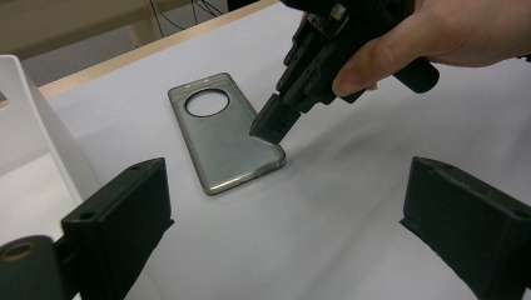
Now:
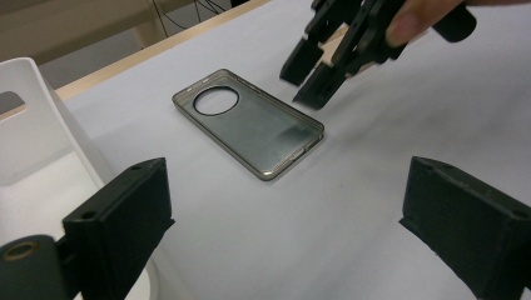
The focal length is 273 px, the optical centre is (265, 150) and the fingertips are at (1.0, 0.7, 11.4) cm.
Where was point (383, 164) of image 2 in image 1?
[354, 180]
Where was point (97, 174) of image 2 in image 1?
[70, 178]
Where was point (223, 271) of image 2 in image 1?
[197, 275]
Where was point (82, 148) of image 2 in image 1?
[57, 149]
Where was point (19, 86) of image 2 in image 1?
[3, 82]
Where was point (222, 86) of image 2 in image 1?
[218, 89]
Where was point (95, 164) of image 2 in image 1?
[72, 166]
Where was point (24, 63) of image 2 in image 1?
[7, 60]
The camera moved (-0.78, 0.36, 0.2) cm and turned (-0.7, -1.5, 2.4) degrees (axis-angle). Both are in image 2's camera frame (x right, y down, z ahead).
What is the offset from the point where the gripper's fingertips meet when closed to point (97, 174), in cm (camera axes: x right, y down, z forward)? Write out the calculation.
Same point in image 1: (70, 178)
Lens distortion: small
Without the rotation = (70, 178) rotated by (0.7, 1.5, -2.4) degrees = (82, 182)
Shift in x = 82 - 97 = -15 px
Pixels from centre = 82 - 265 = -183 px
Depth = (focal length × move right - pixels from centre × move ahead) / shift = (273 × (-0.78) - (-183) × 0.2) / (-15) = (-212.94 - (-36.6)) / (-15) = -176.34 / (-15) = 11.8 cm
Right of the camera = (x - centre x) × depth / focal length = (97 - 265) × 11.8 / 273 = -7.3 cm
Down from the camera = (y - centre y) × depth / focal length = (174 - 150) × 11.8 / 273 = 1.0 cm
From the fingertips = (right, down, depth) - fingertips = (-7.3, 1.0, 11.8) - (1.0, 0.7, 11.4) = (-8.3, 0.3, 0.4) cm
Between the fingers? no
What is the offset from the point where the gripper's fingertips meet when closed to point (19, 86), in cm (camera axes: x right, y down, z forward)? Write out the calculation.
Same point in image 1: (3, 82)
Lens distortion: small
Without the rotation = (3, 82) rotated by (0.7, 1.5, -2.4) degrees = (13, 91)
Shift in x = 13 - 19 = -6 px, too small to triangulate
Estimated depth ≈ 23.3 cm
Right of the camera ≈ -21.2 cm
Down from the camera ≈ -5.5 cm
From the fingertips = (right, down, depth) - fingertips = (-21.2, -5.5, 23.3) - (1.0, 0.7, 11.4) = (-22.2, -6.2, 11.9) cm
Between the fingers? no
